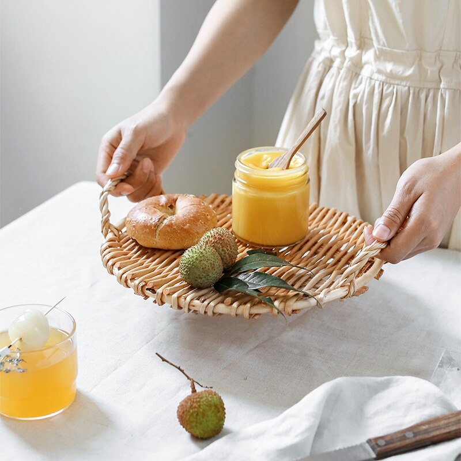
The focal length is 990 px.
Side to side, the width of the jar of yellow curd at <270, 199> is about 80 mm.
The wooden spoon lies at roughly 1043 mm from the camera.
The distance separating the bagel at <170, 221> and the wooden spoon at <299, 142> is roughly 163 mm.
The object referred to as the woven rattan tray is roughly 272 mm long.
